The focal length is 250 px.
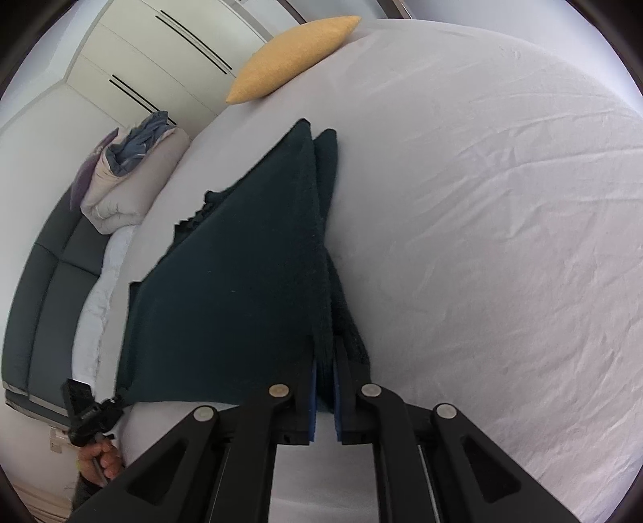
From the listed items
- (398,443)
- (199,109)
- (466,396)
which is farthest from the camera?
(199,109)

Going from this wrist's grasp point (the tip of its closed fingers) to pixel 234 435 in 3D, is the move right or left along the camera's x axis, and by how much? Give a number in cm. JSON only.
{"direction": "left", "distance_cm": 2.8}

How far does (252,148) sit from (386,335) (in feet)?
1.24

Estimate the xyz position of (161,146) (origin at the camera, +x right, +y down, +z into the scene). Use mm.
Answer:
(-897, -728, 1025)

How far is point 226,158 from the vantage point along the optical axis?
0.44 m

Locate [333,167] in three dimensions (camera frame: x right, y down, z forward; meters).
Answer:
(0.009, -0.089, 0.188)

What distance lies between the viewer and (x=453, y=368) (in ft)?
0.30

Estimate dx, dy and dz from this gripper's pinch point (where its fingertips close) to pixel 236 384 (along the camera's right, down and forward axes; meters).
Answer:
(-0.062, 0.039, 0.027)

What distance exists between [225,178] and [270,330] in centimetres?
32.8

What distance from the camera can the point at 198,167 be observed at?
60.7cm

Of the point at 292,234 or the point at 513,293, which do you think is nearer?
the point at 513,293

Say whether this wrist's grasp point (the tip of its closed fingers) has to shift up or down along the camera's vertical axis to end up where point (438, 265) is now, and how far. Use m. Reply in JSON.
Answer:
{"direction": "up", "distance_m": 0.042}

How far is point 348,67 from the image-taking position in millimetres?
326

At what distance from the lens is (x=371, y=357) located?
0.12m

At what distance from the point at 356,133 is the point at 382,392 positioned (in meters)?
0.22

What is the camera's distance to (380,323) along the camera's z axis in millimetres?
119

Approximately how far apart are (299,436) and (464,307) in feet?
0.28

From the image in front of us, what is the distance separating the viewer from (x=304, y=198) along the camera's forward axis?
0.585ft

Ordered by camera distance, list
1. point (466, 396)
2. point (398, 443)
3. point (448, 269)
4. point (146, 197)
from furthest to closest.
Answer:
point (146, 197) → point (448, 269) → point (466, 396) → point (398, 443)

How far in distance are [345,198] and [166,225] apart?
54.9 centimetres

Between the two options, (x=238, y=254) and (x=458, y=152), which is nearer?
(x=458, y=152)

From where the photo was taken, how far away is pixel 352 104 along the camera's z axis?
24.0 centimetres

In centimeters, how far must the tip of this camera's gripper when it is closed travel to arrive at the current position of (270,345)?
4.1

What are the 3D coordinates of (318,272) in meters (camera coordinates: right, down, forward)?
(-0.002, -0.002, 0.141)

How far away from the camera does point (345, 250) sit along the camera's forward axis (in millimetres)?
150

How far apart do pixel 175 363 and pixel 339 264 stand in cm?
19.4

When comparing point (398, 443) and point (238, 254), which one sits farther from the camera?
point (238, 254)
